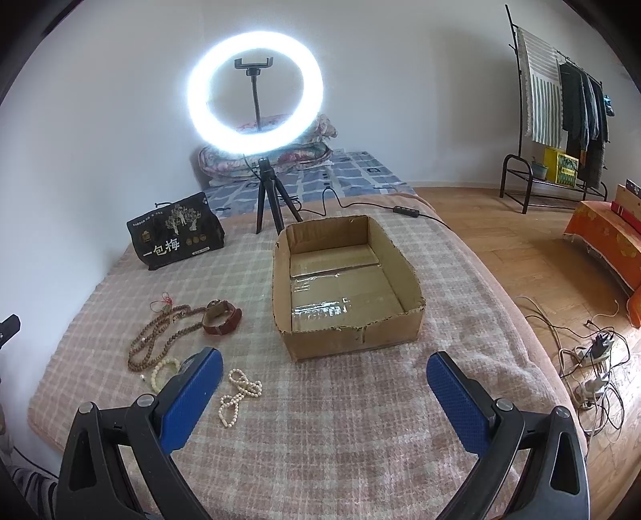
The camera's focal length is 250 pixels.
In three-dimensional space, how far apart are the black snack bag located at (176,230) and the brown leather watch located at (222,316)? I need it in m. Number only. 0.296
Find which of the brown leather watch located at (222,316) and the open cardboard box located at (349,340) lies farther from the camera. brown leather watch
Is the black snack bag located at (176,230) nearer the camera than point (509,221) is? Yes
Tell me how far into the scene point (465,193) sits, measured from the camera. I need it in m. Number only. 1.581
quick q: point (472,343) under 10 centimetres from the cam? No
